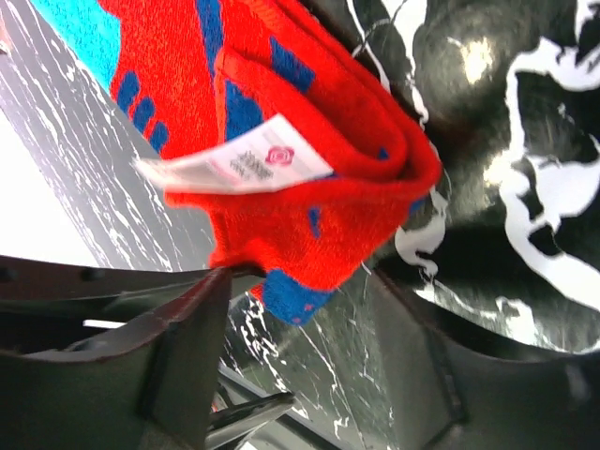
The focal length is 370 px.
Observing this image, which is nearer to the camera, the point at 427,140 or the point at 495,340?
the point at 495,340

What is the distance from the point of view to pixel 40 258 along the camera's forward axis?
63.1cm

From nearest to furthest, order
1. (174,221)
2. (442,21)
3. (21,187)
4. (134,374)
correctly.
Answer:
(134,374) → (442,21) → (174,221) → (21,187)

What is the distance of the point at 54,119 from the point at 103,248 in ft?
0.740

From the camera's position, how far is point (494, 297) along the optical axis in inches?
4.61

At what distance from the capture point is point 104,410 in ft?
0.182

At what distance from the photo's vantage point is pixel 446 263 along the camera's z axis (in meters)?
0.124

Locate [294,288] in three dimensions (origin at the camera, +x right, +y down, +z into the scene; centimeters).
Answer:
(-0.4, 2.6, 16.2)

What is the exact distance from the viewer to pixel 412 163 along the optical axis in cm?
9.9

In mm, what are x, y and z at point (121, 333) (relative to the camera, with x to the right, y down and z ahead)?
(-42, 24, 83)

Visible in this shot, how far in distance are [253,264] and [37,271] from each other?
9.8 centimetres

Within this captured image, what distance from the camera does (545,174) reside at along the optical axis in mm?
89

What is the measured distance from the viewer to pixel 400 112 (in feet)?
0.339

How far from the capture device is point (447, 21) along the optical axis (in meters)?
0.088

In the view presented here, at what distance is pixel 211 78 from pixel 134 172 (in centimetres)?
17.4

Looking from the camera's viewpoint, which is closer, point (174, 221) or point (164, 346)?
point (164, 346)

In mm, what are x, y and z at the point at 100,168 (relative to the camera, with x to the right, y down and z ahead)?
(-194, -58, 348)

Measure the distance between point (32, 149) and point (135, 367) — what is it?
2.079 ft

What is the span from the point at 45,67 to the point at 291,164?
32.6 centimetres

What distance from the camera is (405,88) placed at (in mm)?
103

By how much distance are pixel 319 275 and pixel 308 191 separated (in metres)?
0.048

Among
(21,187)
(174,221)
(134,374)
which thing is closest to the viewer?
(134,374)

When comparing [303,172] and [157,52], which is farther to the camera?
[157,52]
